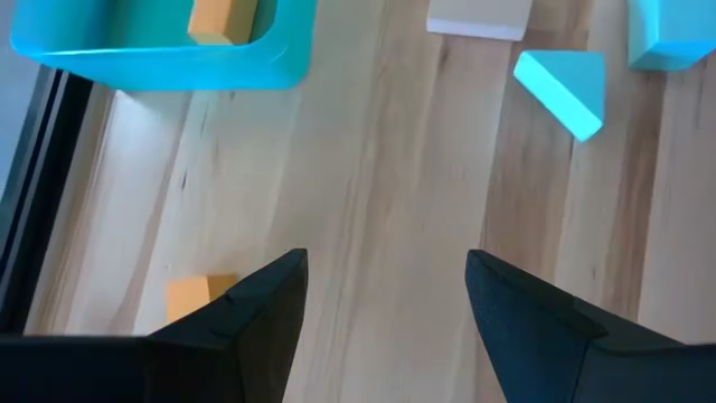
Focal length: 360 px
[INFO] TCP delta to the teal block located at (561, 74): right 0.097m, up 0.055m and forward 0.110m
[INFO] TCP delta to the orange block located at (192, 291): left 0.112m, down 0.069m and forward 0.091m
[INFO] TCP delta to the orange-tan block located at (222, 17): left 0.104m, up 0.091m and forward 0.172m
